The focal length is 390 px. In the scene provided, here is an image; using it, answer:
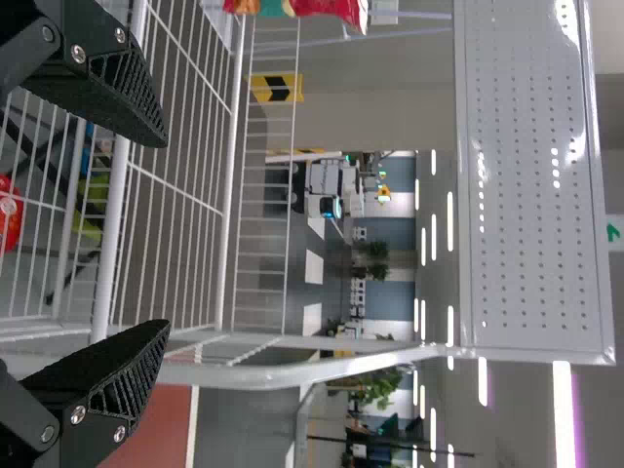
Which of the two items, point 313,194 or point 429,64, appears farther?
point 313,194

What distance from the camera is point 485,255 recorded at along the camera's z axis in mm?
524

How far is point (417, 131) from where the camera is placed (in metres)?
2.077

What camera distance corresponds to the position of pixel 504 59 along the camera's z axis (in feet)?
1.853

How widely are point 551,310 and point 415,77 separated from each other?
1.374 m

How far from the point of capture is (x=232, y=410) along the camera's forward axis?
316.2 cm

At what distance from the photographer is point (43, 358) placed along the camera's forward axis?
1.042 feet

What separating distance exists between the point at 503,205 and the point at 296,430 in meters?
5.933

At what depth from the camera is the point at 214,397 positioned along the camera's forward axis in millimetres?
2815

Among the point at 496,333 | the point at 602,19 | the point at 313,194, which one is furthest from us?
the point at 313,194

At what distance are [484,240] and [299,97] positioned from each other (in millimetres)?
1403

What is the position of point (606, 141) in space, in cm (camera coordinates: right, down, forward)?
(160.2, -49.7, 209.8)

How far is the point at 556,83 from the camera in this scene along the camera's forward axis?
1.806 ft

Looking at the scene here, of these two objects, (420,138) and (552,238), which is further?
(420,138)

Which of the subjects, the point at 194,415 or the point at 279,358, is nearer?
the point at 194,415

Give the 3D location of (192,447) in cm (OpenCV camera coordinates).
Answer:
(-80.6, 140.6, 248.0)

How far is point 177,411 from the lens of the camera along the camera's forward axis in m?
2.305

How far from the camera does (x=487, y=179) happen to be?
1.772 ft

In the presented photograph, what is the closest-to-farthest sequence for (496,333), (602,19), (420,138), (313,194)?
(496,333) → (602,19) → (420,138) → (313,194)

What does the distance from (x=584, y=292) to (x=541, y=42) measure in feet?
1.206

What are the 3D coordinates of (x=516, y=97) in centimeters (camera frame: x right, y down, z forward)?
(29.1, -19.5, 55.4)

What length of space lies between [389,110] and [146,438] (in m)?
2.092

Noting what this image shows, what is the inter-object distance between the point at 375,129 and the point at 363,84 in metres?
0.423
